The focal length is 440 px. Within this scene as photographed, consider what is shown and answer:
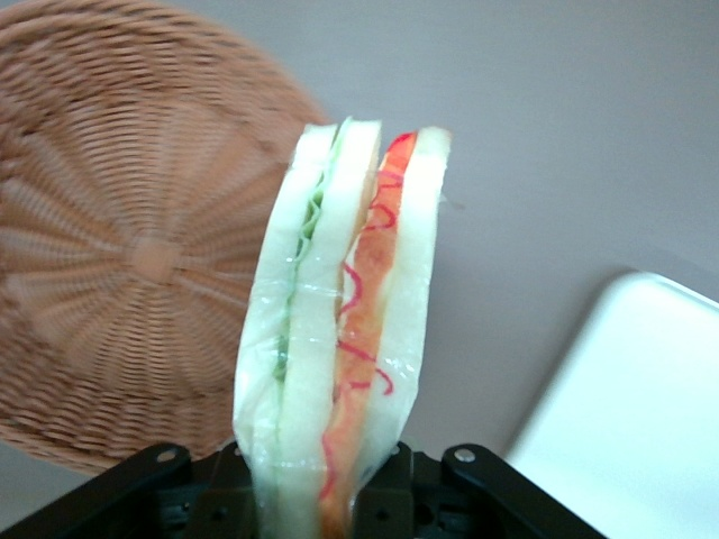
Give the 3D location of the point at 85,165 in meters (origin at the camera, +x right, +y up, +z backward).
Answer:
(-0.183, 0.073, -0.286)

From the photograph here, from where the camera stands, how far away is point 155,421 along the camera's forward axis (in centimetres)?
31.0

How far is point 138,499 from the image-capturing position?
99 mm

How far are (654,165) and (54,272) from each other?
430 millimetres

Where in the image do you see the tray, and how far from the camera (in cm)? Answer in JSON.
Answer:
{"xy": [640, 417], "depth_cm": 35.3}

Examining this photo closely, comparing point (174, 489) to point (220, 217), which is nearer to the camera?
point (174, 489)

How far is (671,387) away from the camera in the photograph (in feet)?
1.145

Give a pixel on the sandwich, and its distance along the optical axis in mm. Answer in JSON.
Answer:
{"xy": [343, 338], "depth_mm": 107}

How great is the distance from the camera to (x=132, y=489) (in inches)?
3.92

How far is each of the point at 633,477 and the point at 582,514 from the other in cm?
5.3

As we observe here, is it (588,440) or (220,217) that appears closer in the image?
(220,217)

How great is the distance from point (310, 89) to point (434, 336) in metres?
0.198

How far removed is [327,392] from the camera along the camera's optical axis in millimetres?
102

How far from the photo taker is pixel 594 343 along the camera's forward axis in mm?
338

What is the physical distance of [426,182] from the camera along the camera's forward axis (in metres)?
0.121

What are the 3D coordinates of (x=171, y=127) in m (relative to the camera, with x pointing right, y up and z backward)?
(-0.125, 0.097, -0.283)

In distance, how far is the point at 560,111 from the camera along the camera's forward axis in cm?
30.1

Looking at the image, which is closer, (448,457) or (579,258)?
(448,457)

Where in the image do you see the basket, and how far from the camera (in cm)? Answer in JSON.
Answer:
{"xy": [124, 259], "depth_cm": 29.9}

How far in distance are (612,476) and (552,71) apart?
1.072 feet
